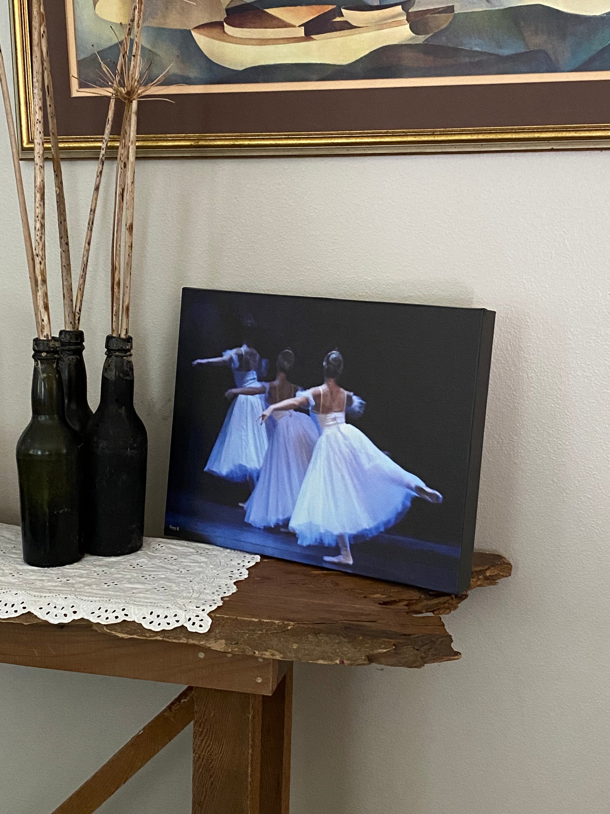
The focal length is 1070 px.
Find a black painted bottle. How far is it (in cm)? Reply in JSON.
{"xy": [49, 469], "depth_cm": 120.1}
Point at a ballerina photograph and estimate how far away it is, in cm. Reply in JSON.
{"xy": [331, 432], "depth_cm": 120.5}
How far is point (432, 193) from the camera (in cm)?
126.3
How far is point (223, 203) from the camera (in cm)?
133.4
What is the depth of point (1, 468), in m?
1.460
